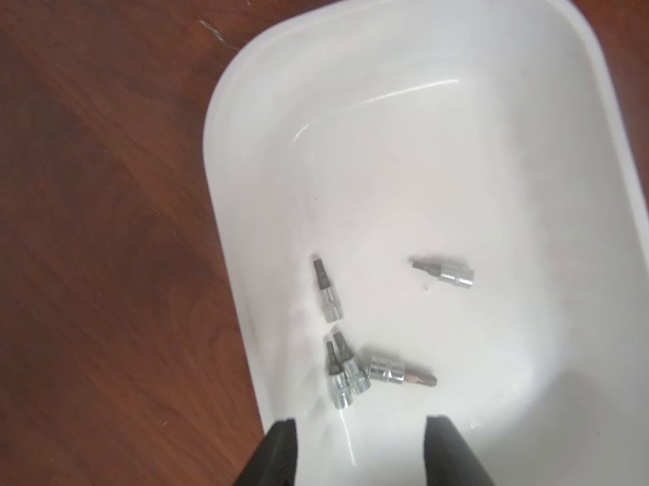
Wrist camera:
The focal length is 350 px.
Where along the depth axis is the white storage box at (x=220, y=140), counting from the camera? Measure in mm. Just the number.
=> 162
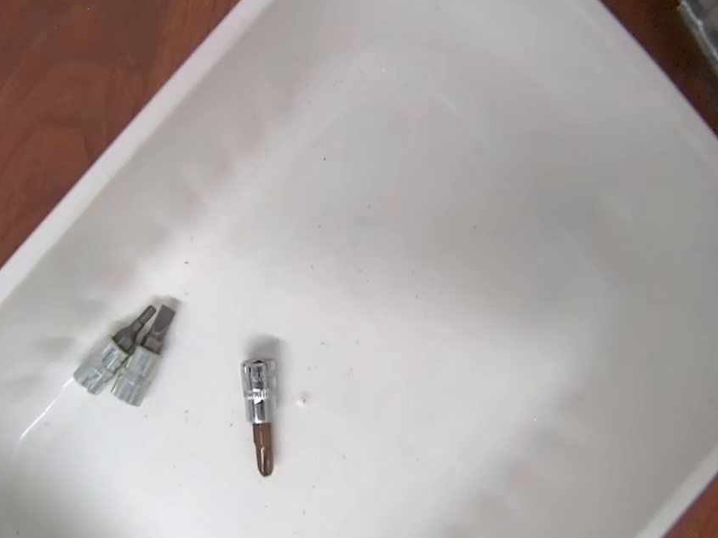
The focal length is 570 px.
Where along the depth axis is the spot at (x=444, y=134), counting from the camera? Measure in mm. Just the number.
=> 213
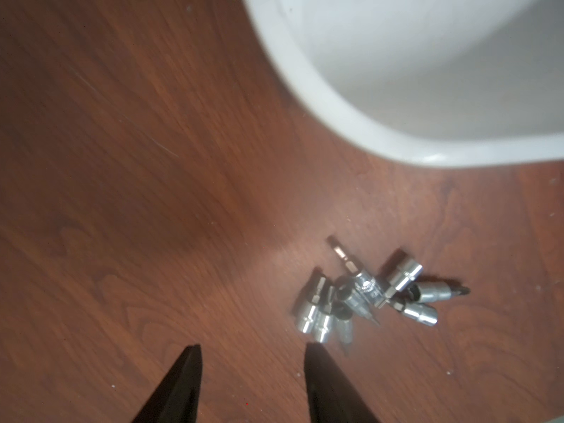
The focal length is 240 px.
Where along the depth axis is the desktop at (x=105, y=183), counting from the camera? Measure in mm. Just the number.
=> 118
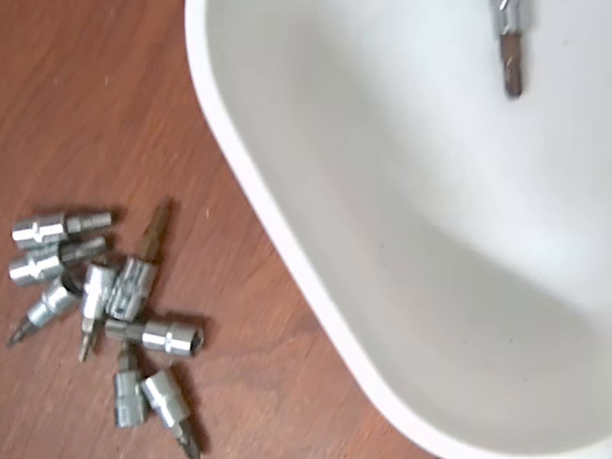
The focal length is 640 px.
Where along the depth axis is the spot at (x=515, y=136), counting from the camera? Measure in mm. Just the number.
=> 207
